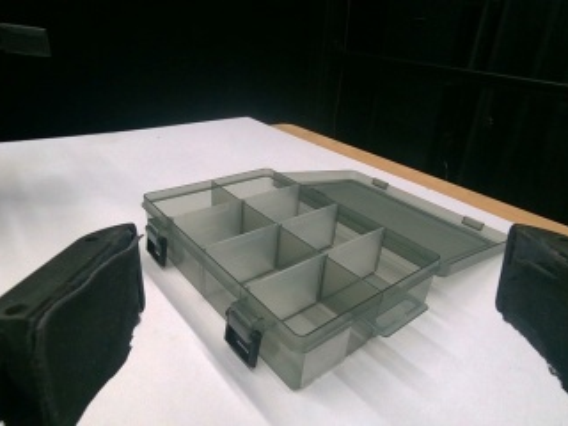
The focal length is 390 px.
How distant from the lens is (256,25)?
1.098 meters

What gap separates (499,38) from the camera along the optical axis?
129.2 centimetres

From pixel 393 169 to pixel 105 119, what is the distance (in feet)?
2.151

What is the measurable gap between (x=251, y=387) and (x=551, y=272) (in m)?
0.172

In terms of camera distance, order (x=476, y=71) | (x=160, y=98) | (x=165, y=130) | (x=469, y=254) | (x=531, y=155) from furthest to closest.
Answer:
(x=531, y=155) > (x=476, y=71) > (x=160, y=98) > (x=165, y=130) > (x=469, y=254)

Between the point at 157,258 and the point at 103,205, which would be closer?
the point at 157,258

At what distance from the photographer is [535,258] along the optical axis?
0.257ft

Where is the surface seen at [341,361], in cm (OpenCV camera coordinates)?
(3.4, 8.7, 22.7)

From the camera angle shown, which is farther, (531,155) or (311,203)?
(531,155)

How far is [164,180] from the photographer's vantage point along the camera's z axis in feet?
1.475

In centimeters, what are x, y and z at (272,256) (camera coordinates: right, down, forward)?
(-0.9, 3.3, 29.4)

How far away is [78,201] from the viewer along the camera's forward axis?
1.266 ft

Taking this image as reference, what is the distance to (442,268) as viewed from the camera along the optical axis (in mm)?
280

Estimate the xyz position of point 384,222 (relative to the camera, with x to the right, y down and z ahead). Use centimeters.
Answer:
(9.9, 1.0, 37.9)

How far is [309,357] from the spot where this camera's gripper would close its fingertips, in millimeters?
106

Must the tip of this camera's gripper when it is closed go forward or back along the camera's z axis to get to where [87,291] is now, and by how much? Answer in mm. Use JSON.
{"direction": "back", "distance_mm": 45}

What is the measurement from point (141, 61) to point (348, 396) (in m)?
0.892

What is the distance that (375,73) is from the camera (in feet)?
4.706

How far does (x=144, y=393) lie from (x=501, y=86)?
3.827ft

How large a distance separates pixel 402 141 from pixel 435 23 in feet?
1.460

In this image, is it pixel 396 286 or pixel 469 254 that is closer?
pixel 396 286

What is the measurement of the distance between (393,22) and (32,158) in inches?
57.42

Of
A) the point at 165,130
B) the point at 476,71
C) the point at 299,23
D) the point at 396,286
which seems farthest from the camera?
the point at 299,23

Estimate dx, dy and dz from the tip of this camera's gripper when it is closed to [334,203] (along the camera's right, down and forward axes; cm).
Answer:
(3.2, -1.5, 20.8)

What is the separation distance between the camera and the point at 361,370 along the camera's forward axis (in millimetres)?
225

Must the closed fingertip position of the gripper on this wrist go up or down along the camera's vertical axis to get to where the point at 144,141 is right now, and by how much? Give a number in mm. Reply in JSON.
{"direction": "up", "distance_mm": 113}

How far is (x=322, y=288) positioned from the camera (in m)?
0.261
